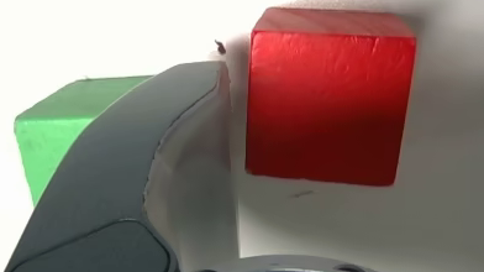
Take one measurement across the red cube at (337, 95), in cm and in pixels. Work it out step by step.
True span ≈ 4.0 cm
Opposite edges: (246, 88), (408, 102)
Span in pixels = √((408 − 246)² + (102 − 88)²) = 163 px
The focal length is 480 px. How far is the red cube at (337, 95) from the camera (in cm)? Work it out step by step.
Distance from the camera = focal length × true span ÷ span in pixels = 480 × 4.0 ÷ 163 = 11.8 cm
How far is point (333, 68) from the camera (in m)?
0.118
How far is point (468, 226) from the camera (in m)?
0.168
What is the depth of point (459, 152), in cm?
15.9
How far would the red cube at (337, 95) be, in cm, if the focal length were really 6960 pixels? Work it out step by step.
Distance from the camera = focal length × true span ÷ span in pixels = 6960 × 4.0 ÷ 163 = 170.8 cm
